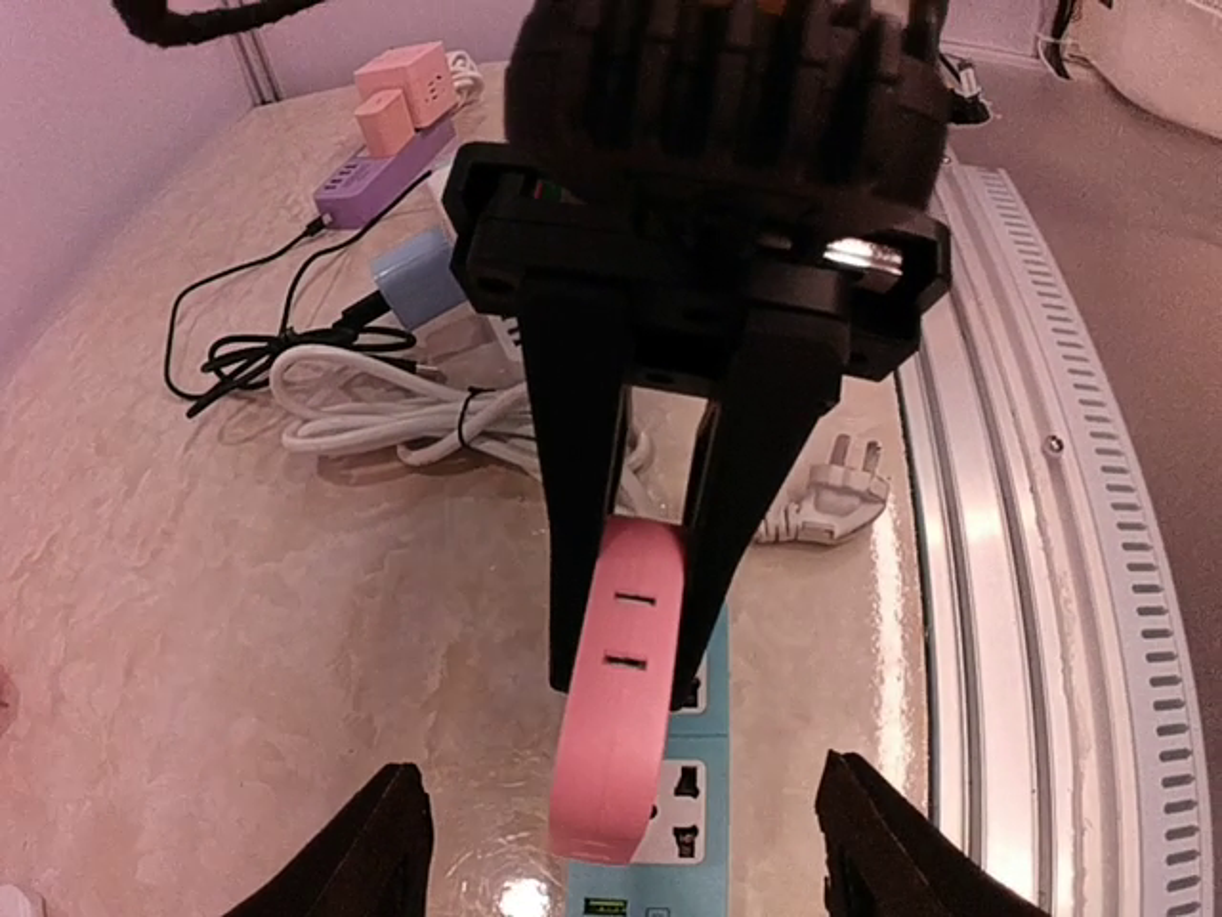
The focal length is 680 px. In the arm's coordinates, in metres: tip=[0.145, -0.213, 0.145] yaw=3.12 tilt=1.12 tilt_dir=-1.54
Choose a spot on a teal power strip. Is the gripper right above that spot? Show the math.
Teal power strip: at (600, 889)
Going straight down, the gripper lands at: (621, 793)
Error right in the picture: about -0.019 m
Error up in the picture: about -0.012 m
Picture right, in the arm's axes = (cos(yaw), sin(yaw)) = (cos(3.12), sin(3.12)) = (-1.000, 0.022)
Picture up, in the arm's axes = (-sin(yaw), cos(yaw)) = (-0.022, -1.000)
Move = error right * picture right + error up * picture up = -0.019 * (-1.000, 0.022) + (-0.012) * (-0.022, -1.000) = (0.019, 0.012) m
New position = tip + move = (0.145, -0.213) + (0.019, 0.012) = (0.164, -0.201) m
Length of the move = sqrt(0.019^2 + 0.012^2) = 0.022 m
Lined up (within 0.02 m)? 0.022 >= 0.02, so no
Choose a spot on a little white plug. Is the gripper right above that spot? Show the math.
Little white plug: at (846, 497)
Going straight down, the gripper lands at: (621, 793)
Error right in the picture: about 0.079 m
Error up in the picture: about 0.127 m
Picture right, in the arm's axes = (cos(yaw), sin(yaw)) = (cos(3.12), sin(3.12)) = (-1.000, 0.022)
Picture up, in the arm's axes = (-sin(yaw), cos(yaw)) = (-0.022, -1.000)
Move = error right * picture right + error up * picture up = 0.079 * (-1.000, 0.022) + 0.127 * (-0.022, -1.000) = (-0.082, -0.125) m
New position = tip + move = (0.145, -0.213) + (-0.082, -0.125) = (0.063, -0.338) m
Length of the move = sqrt((-0.082)^2 + (-0.125)^2) = 0.149 m
Lined up (within 0.02 m)? 0.149 >= 0.02, so no
